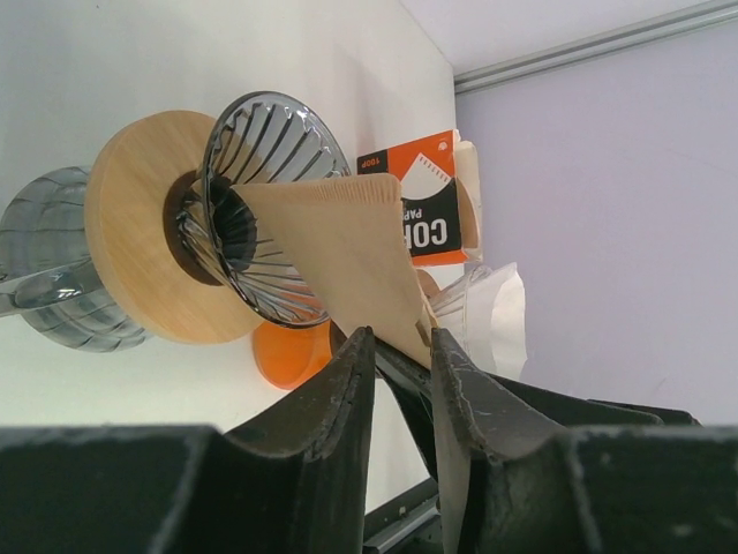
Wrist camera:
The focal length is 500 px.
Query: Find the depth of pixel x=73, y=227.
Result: 25.8 cm
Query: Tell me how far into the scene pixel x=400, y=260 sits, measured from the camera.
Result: 15.3 cm
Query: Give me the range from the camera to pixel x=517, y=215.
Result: 89.3 cm
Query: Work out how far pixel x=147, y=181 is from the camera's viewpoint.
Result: 23.3 cm
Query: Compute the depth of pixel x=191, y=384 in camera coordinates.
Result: 37.2 cm
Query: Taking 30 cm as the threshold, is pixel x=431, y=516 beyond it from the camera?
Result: yep
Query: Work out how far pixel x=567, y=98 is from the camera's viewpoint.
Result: 86.5 cm
